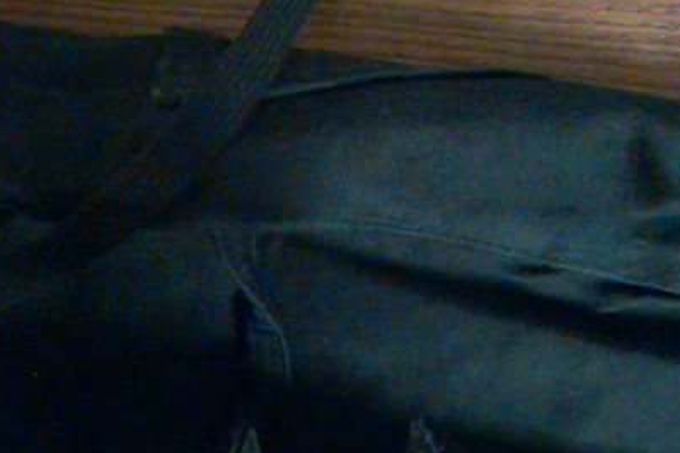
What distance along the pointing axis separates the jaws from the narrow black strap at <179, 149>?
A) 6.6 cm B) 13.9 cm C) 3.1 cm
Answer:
C
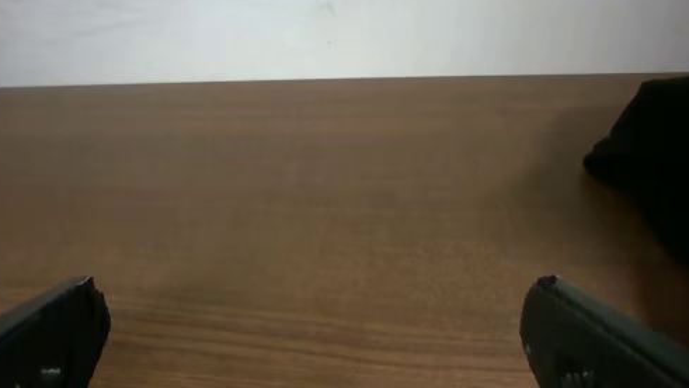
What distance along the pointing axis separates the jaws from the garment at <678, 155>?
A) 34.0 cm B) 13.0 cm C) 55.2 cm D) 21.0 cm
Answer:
D
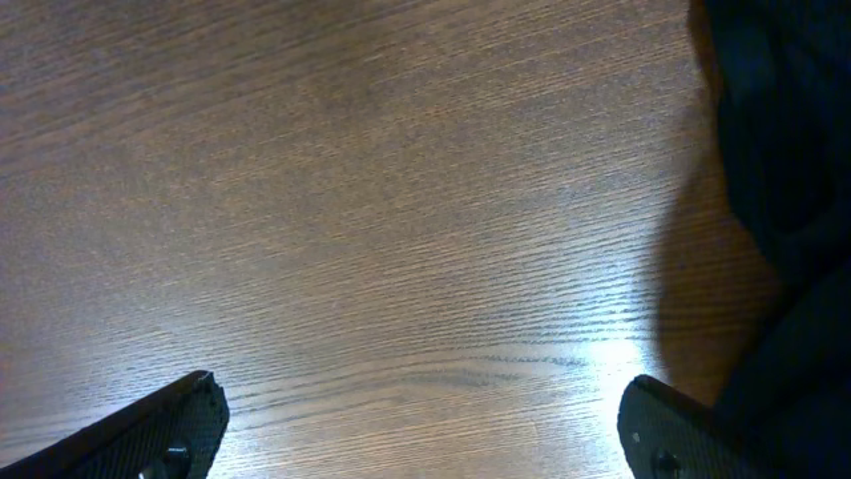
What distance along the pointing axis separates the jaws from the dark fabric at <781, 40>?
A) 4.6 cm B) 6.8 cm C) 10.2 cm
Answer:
C
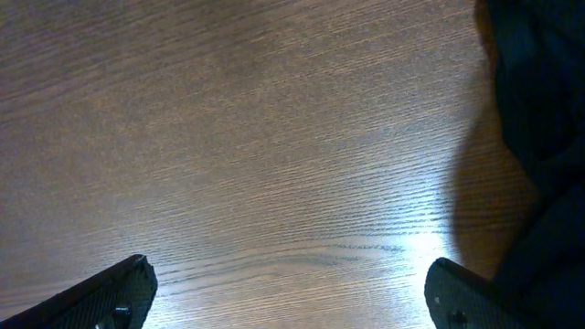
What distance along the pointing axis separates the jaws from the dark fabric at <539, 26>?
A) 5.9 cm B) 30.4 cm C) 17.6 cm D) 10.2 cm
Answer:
D
